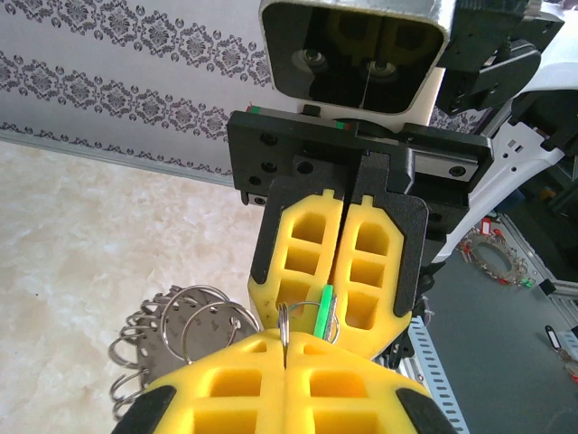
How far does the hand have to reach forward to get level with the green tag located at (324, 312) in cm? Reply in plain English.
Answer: Something like 0.9 centimetres.
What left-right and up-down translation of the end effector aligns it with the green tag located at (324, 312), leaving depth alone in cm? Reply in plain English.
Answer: 1.1 centimetres right and 0.5 centimetres up, roughly.
